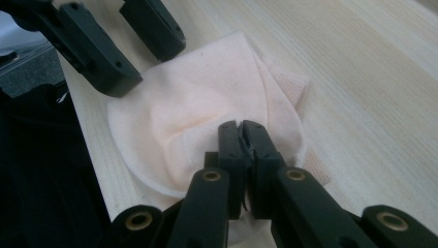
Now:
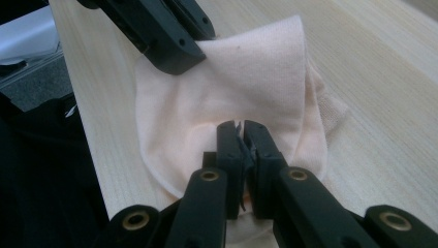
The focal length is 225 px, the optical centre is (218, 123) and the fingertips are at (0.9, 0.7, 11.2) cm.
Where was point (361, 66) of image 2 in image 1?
[337, 40]
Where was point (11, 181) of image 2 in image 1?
[6, 162]
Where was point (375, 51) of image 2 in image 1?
[351, 25]
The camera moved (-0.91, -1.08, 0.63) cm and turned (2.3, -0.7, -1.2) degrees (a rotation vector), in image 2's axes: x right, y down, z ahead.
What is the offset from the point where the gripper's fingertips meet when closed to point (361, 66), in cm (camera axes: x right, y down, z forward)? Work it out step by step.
Match in image 1: (337, 40)
Lens distortion: small
With the camera's turn undone = (337, 40) rotated by (-2.3, 0.7, 1.2) degrees = (340, 52)
Disparity in x = 340 - 361 = -21 px
Pixels from centre = 340 - 218 = 122 px
Depth = (focal length × move right - pixels from centre × move ahead) / disparity = (225 × (-0.91) - 122 × 0.63) / (-21) = (-204.75 - 76.86) / (-21) = -281.61 / (-21) = 13.4 cm
Right of the camera = (x - centre x) × depth / focal length = (361 - 218) × 13.4 / 225 = 8.5 cm
Down from the camera = (y - centre y) × depth / focal length = (66 - 123) × 13.4 / 225 = -3.4 cm
From the fingertips = (right, down, depth) - fingertips = (8.5, -3.4, 13.4) - (0.9, 0.7, 11.2) = (7.6, -4.1, 2.2) cm
Between the fingers? no
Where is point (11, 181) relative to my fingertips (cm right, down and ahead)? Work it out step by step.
Match in image 1: (6, 162)
Lens distortion: small
With the camera's turn undone = (6, 162) rotated by (-2.3, 0.7, 1.2) degrees = (9, 166)
Disparity in y = 166 - 181 = -15 px
Pixels from centre = 166 - 123 = 43 px
Depth = (focal length × move down - pixels from centre × move ahead) / disparity = (225 × (-1.08) - 43 × 0.63) / (-15) = (-243 - 27.09) / (-15) = -270.09 / (-15) = 18.0 cm
Right of the camera = (x - centre x) × depth / focal length = (11 - 218) × 18.0 / 225 = -16.6 cm
Down from the camera = (y - centre y) × depth / focal length = (181 - 123) × 18.0 / 225 = 4.6 cm
From the fingertips = (right, down, depth) - fingertips = (-16.6, 4.6, 18.0) - (0.9, 0.7, 11.2) = (-17.5, 3.9, 6.8) cm
Between the fingers? no
